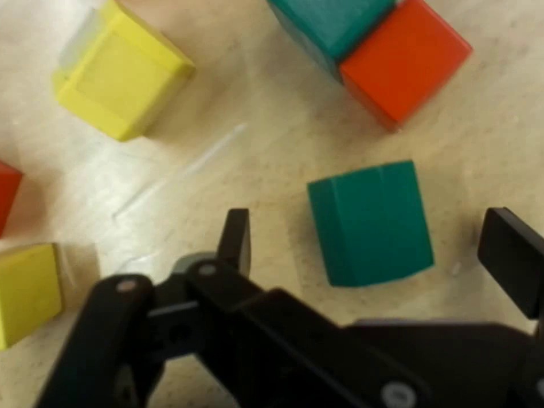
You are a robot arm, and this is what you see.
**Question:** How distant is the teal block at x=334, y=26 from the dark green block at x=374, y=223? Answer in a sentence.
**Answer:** My estimate is 6.7 cm.

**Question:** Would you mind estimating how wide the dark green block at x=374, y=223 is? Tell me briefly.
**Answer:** The dark green block at x=374, y=223: about 4.1 cm.

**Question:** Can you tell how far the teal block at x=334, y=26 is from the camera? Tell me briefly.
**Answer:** Maybe 12.6 cm.

